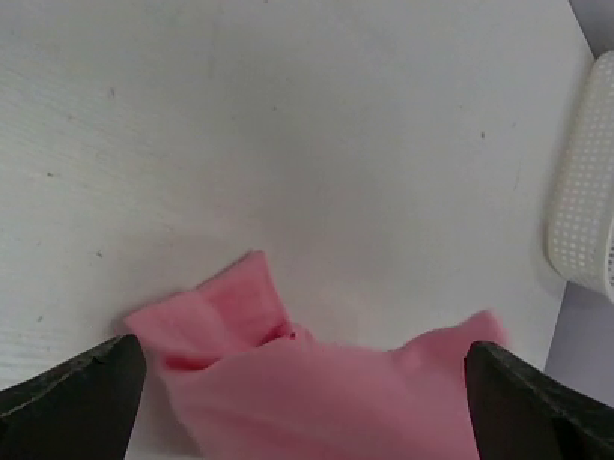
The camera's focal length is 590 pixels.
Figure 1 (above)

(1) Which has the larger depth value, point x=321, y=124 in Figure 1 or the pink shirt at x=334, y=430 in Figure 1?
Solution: point x=321, y=124 in Figure 1
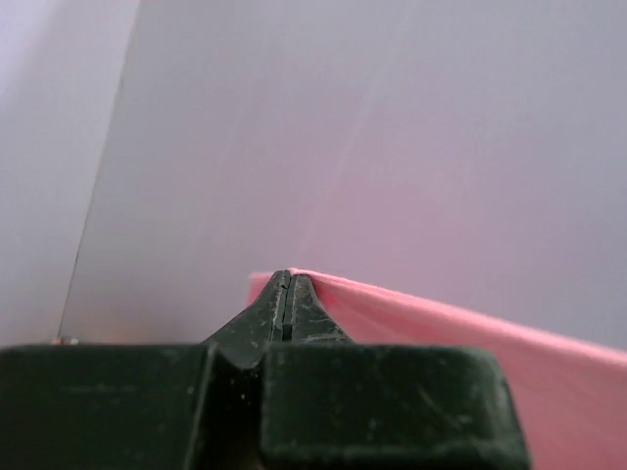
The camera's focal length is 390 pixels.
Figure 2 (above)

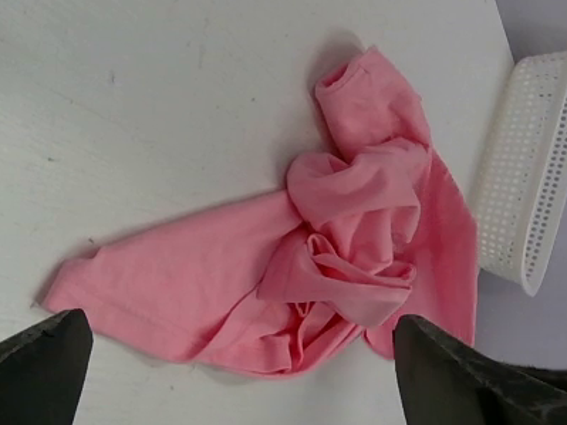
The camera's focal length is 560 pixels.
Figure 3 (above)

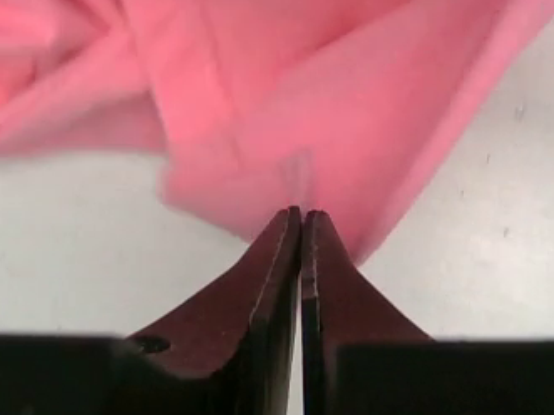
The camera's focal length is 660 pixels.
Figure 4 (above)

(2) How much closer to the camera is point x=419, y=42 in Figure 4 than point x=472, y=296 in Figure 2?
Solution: 0.551 m
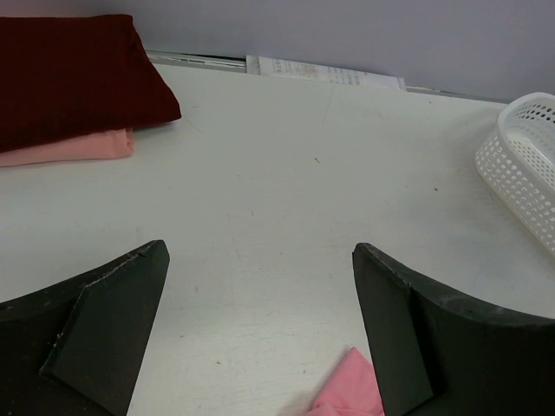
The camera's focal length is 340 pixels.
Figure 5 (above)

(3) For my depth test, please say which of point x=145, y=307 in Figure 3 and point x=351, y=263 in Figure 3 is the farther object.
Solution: point x=351, y=263 in Figure 3
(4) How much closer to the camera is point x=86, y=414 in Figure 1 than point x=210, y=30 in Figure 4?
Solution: 0.109 m
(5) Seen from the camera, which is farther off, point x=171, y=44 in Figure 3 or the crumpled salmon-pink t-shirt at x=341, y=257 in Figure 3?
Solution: the crumpled salmon-pink t-shirt at x=341, y=257 in Figure 3
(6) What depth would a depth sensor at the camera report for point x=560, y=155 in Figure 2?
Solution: 0.659 m
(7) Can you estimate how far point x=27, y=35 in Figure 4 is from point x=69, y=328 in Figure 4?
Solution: 0.135 m
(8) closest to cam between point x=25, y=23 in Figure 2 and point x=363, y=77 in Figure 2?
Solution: point x=25, y=23 in Figure 2
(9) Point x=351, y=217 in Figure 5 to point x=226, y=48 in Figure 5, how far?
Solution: 0.359 m
